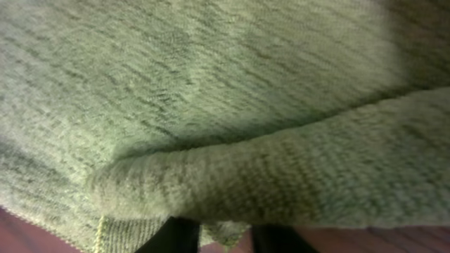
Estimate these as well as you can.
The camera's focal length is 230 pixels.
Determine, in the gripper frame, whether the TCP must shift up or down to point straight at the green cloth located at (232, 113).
Up.
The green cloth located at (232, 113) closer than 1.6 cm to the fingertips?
No.
